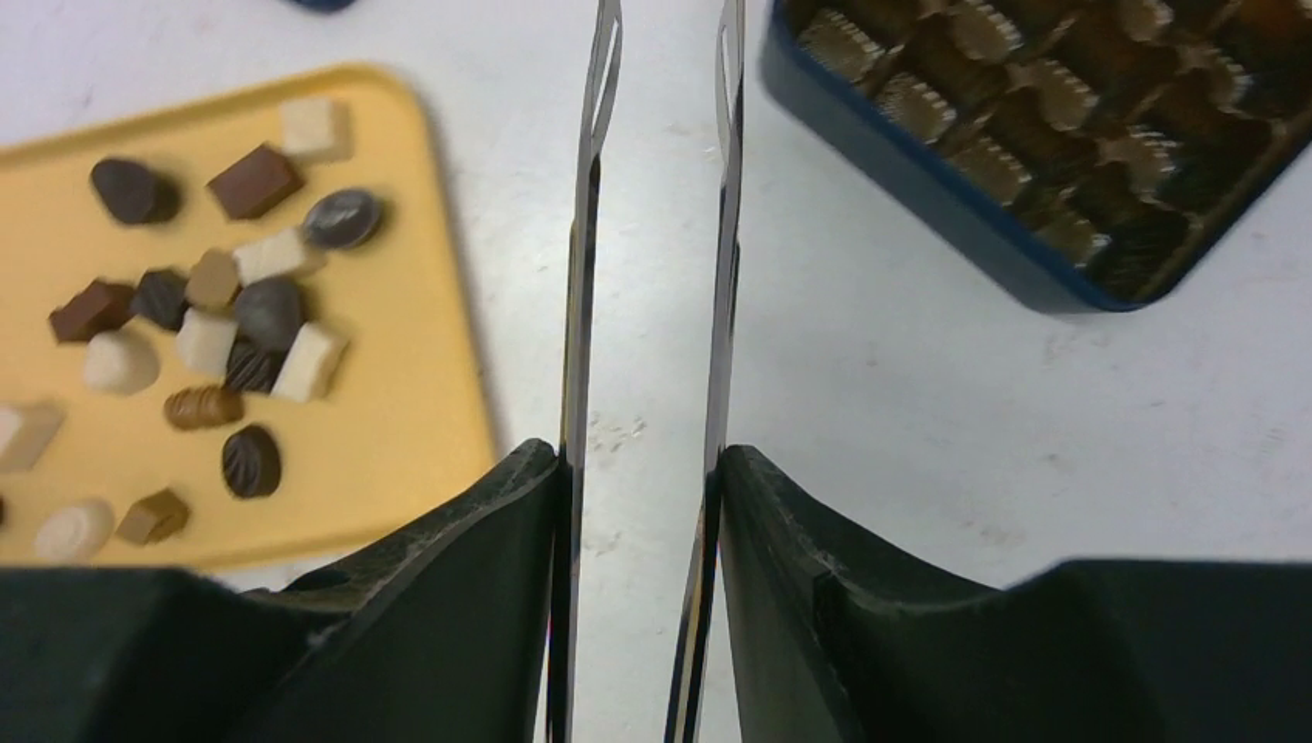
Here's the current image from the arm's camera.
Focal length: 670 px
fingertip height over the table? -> 6.5 inches.
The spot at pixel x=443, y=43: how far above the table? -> 0.0 inches.
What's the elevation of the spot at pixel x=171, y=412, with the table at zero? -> 0.7 inches.
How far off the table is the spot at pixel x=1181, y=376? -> 0.0 inches.
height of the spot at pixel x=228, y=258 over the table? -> 0.6 inches.
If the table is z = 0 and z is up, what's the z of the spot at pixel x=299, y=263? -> 0.6 inches.
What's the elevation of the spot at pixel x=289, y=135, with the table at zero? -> 0.7 inches.
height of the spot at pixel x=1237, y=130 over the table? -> 1.5 inches.
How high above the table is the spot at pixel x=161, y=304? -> 0.7 inches.
